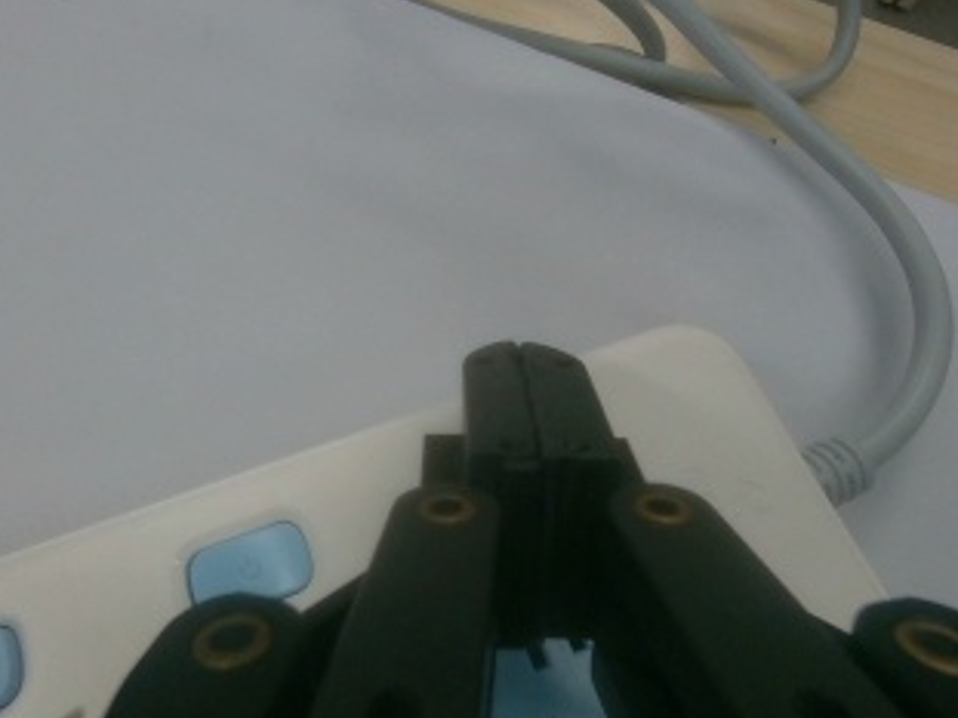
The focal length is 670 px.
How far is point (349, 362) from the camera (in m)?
0.150
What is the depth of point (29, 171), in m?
0.166
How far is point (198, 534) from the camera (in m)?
0.103
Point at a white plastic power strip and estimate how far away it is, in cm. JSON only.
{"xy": [84, 593], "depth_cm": 9.9}
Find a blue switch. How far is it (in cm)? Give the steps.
Location: (257, 565)
Edge pixels: (192, 589), (306, 551)
Size in the image = sqrt((306 - 192)^2 + (589 - 551)^2) = 120 px
Actual size ≈ 1.7 cm
Depth = focal length * actual size / size in the image = 670 * 1.7 / 120 = 9.5 cm
